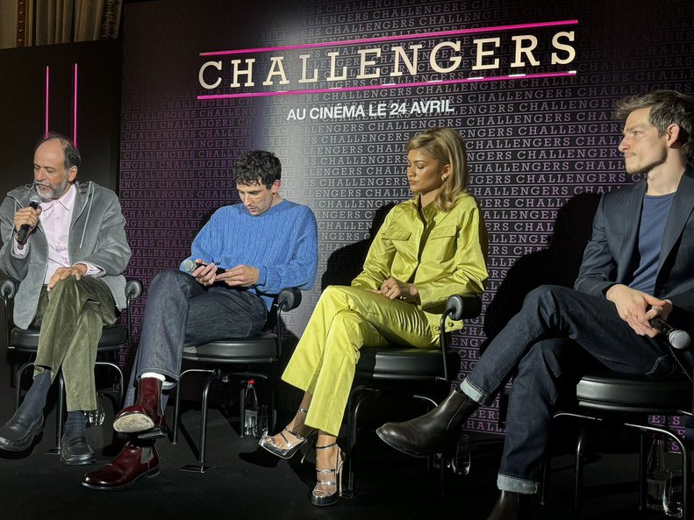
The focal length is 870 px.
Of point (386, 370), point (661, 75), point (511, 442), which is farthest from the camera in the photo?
point (661, 75)

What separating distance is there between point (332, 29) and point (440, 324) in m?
1.84

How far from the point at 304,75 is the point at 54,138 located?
1258 millimetres

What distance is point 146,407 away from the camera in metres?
2.87

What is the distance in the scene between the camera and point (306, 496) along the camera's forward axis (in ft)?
9.38

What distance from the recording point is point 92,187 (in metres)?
3.62

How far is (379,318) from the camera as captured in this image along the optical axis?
2931 mm

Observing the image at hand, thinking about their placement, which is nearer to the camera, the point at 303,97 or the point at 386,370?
the point at 386,370

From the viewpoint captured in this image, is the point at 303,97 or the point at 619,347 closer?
the point at 619,347

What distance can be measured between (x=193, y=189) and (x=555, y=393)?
2.49 meters

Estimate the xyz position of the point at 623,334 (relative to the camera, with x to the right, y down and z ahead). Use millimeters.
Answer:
(784, 212, 2523)

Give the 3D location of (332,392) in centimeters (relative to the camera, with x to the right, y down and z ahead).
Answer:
(-5, 42, 277)

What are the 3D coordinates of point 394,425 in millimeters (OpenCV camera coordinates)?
(138, 487, 2555)

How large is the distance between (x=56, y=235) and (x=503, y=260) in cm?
193

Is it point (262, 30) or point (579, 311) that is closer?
point (579, 311)

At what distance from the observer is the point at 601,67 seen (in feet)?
12.2

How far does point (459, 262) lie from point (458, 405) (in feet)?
2.38

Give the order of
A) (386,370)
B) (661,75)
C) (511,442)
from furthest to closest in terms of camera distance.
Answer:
(661,75) > (386,370) > (511,442)

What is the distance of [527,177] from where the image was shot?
3823 mm

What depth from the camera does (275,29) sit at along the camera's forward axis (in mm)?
4291

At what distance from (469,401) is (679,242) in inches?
31.3

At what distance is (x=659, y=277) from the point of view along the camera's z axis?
8.76 ft

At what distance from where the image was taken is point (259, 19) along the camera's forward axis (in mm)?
4329
